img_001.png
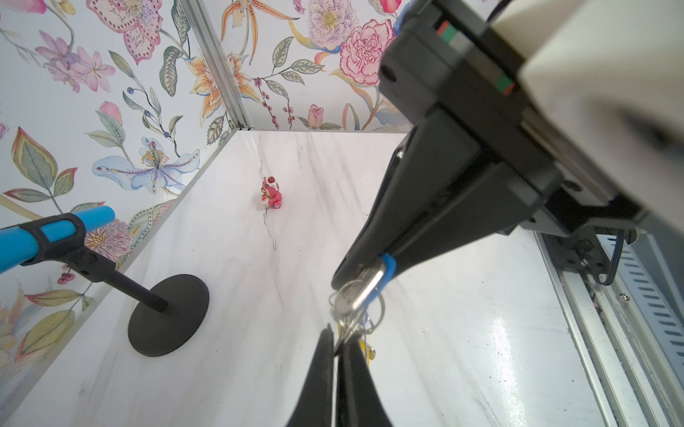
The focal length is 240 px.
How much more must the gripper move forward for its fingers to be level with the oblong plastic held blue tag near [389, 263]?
0.9 centimetres

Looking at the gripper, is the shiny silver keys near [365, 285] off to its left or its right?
right

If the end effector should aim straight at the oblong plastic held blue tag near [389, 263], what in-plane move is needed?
right: 2.0 centimetres, up: 3.0 centimetres

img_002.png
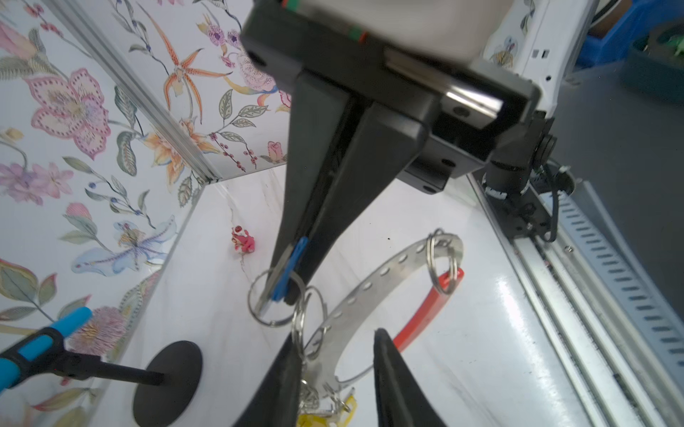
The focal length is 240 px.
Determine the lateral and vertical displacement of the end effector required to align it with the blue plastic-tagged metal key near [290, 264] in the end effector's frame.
left: 1.4 centimetres, up: 3.8 centimetres

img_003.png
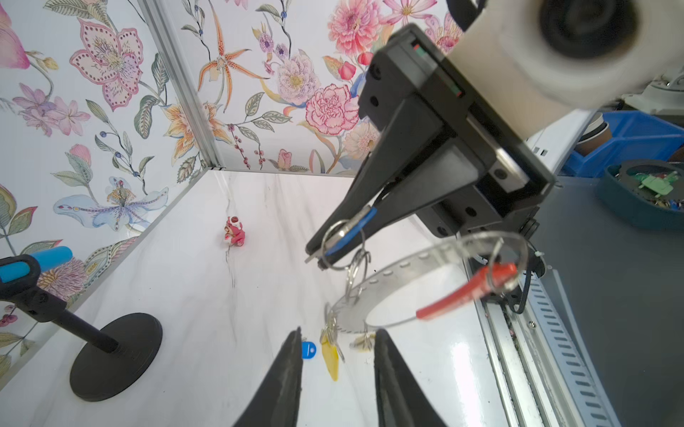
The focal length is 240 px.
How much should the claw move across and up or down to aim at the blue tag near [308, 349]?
left: 4.2 centimetres, down: 26.0 centimetres

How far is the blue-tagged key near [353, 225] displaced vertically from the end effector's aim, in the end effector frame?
up: 3.8 centimetres

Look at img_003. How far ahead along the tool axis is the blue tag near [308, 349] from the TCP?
17.8 centimetres

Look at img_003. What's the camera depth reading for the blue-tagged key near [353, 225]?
9.8 centimetres

